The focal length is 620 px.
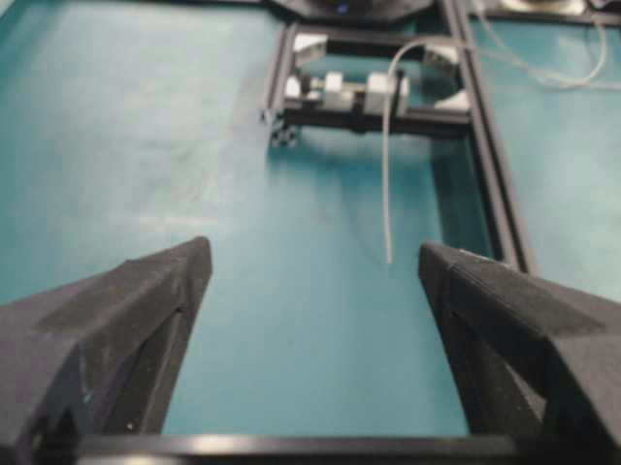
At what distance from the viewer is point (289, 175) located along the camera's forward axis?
0.485 m

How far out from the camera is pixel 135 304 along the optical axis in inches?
4.65

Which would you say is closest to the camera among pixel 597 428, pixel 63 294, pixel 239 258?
pixel 597 428

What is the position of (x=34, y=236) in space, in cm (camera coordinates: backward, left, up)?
(-42.4, 18.2, -0.7)

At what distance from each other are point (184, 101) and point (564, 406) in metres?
0.507

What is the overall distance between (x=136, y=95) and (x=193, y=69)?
0.222 feet

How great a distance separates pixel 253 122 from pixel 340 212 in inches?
5.19

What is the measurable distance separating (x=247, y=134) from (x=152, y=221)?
0.414ft

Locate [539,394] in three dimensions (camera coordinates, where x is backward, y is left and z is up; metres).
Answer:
(-0.095, -0.037, -0.026)

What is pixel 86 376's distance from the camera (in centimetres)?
9.5

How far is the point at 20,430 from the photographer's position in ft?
0.253

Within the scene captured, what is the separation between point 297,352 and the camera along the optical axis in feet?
1.202

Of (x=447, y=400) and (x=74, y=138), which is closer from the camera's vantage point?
(x=447, y=400)

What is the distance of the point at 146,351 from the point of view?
0.138 metres

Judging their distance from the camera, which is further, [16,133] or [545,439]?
[16,133]

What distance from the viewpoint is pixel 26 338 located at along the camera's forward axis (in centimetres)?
9.7

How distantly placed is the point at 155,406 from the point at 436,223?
1.152 ft

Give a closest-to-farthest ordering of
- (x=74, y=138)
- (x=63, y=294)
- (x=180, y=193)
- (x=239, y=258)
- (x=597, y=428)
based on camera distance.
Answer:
1. (x=597, y=428)
2. (x=63, y=294)
3. (x=239, y=258)
4. (x=180, y=193)
5. (x=74, y=138)

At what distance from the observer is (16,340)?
9.5 cm

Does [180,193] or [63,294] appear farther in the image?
[180,193]

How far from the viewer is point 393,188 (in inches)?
18.92

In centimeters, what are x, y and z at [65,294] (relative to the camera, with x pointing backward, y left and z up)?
(-11.9, 4.5, -1.3)

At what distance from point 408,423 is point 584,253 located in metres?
0.198
